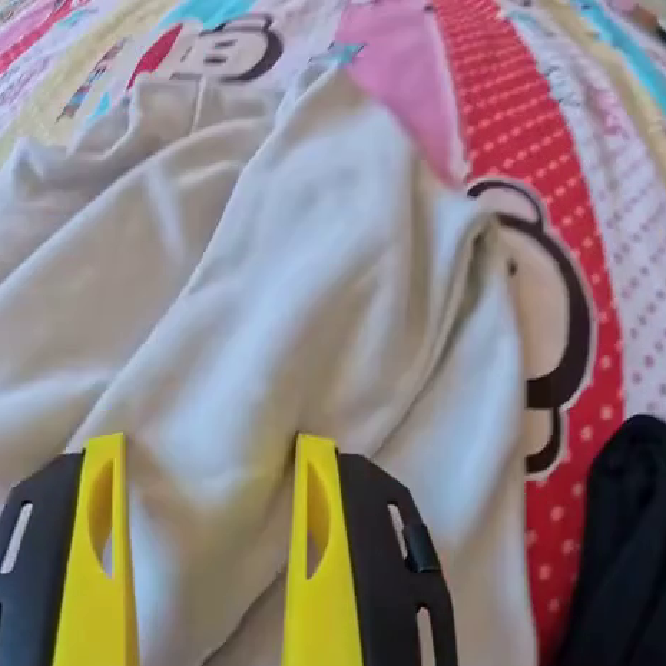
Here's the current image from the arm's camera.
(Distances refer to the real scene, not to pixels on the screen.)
The segment joining the spot at 540,302 and the spot at 532,513 has a length of 13.0 cm.
The camera sees the spot at 434,113 at a depth of 35.0 cm.
Measured from the camera, the spot at 540,302 is 25.9 cm away.
From the lens, the spot at 514,258 is about 27.4 cm away.
Of the spot at 532,513 and the spot at 513,254, the more remote from the camera is the spot at 513,254.
The spot at 454,138 lies at roughly 33.3 cm from the camera.
The photo places the spot at 526,479 at a depth of 20.1 cm.
